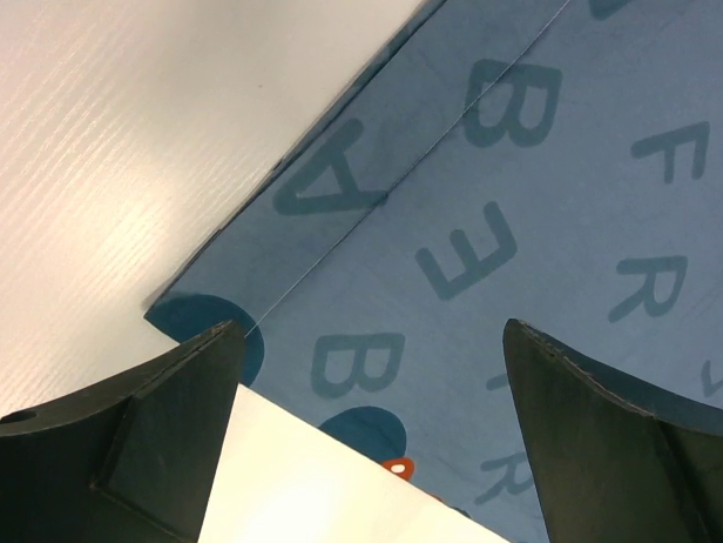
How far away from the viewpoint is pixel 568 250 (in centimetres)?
29.1

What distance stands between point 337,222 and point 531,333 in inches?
5.58

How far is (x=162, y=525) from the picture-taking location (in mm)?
95

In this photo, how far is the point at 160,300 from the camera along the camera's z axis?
23.8cm

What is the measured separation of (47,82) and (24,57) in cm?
1.1

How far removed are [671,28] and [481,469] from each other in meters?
0.313

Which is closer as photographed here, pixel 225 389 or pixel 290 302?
pixel 225 389

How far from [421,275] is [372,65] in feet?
0.387

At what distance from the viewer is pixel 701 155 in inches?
11.38

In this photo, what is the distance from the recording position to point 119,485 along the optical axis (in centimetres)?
7.9

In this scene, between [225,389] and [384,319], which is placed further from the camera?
[384,319]

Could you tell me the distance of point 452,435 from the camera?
32.5cm

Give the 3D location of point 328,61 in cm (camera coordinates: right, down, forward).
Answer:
(-1.6, -10.0, 21.7)

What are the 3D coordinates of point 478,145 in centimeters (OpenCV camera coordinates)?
(6.4, -6.9, 24.9)

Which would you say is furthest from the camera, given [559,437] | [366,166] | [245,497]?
[245,497]

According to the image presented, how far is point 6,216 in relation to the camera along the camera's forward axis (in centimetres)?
20.9

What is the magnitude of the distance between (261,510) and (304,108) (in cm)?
26.0

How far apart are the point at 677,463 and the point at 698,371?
0.384 meters

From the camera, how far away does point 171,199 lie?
22.3 cm

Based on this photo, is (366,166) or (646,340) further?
(646,340)

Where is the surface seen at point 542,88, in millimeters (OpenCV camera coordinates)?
(99, -99, 246)

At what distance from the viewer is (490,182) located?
260 mm

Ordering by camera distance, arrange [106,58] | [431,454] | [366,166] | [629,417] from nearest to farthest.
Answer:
[629,417] → [106,58] → [366,166] → [431,454]
